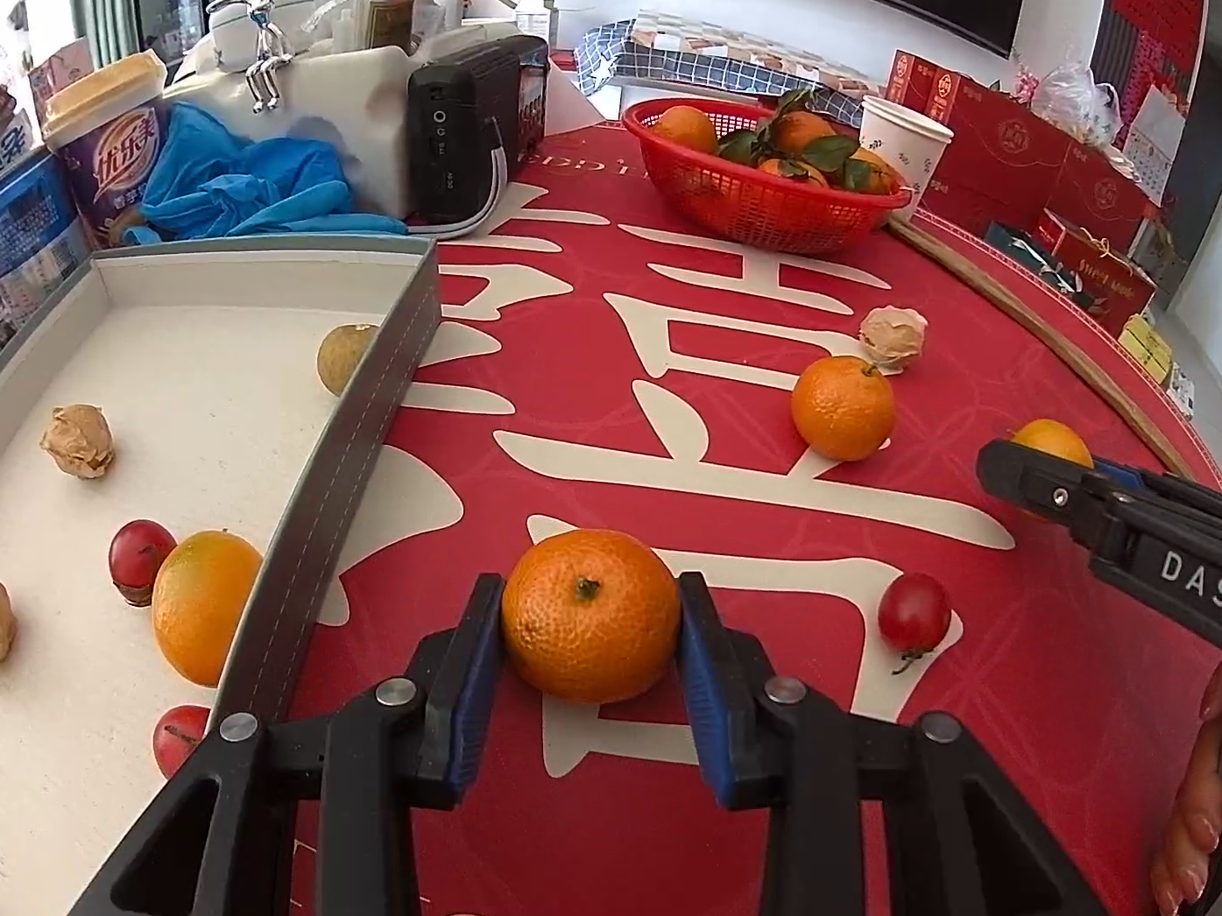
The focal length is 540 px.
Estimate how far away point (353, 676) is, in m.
0.114
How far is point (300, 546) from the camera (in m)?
0.108
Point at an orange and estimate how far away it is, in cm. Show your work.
Location: (589, 597)
Edge pixels: (502, 616), (679, 616)
Size in pixels = 679 - 502 = 177 px
True size ≈ 3.5 cm
Distance from the camera = focal length · true size / size in pixels = 540 · 3.5 / 177 = 10.7 cm
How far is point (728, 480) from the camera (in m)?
0.160
